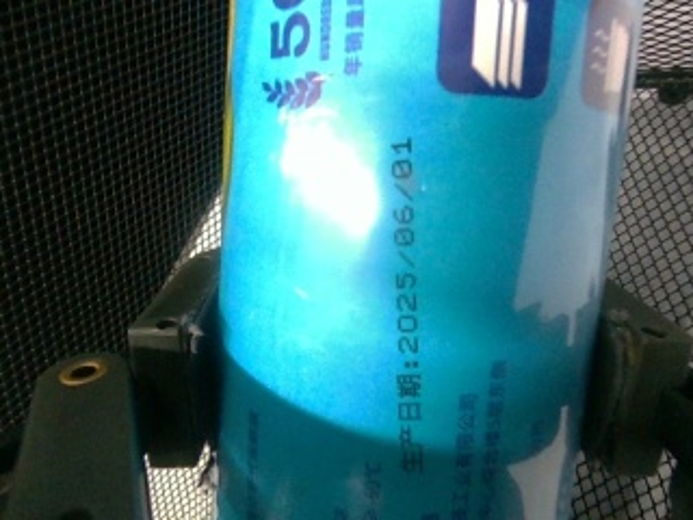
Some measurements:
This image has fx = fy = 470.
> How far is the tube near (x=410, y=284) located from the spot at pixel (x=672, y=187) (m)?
0.143 m.
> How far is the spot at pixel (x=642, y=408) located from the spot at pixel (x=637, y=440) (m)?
0.006 m.
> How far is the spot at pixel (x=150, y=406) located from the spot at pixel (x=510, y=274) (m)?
0.053 m.
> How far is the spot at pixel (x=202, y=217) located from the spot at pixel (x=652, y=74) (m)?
0.216 m.
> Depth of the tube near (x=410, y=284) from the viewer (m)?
0.055 m.
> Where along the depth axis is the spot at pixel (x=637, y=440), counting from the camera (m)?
0.071 m.
